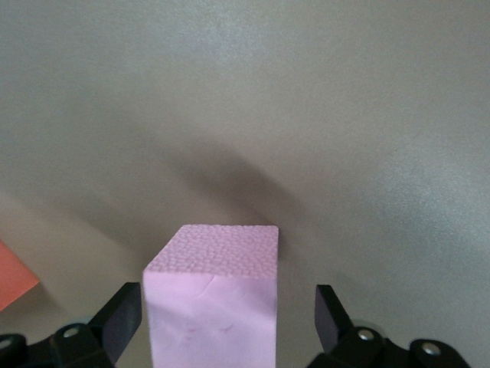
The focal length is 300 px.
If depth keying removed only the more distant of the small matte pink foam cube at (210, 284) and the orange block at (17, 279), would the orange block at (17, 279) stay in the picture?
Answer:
no
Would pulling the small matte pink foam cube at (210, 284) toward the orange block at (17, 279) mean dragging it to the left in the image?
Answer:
yes
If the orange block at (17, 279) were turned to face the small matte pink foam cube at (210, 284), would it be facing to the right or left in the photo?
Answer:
right
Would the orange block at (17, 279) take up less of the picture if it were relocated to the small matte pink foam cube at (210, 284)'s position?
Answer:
no
